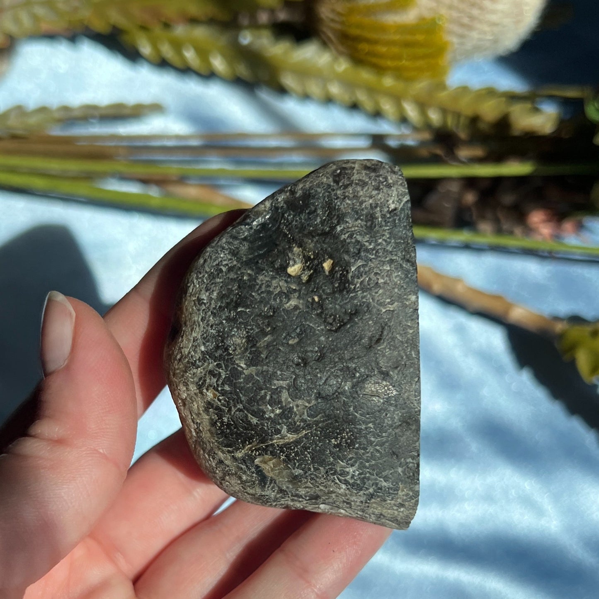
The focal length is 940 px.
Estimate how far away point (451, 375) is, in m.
0.261
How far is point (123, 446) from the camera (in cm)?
18.7
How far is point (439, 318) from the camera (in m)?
0.262
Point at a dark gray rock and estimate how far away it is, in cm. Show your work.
Location: (307, 348)
Edges: (298, 507), (319, 169)
Span in the image = √((319 − 298)² + (507 − 169)²) = 339 px
Real span ≈ 6.6 cm
Distance = focal length × real span ÷ span in the image = 940 × 6.6 ÷ 339 = 18.3 cm
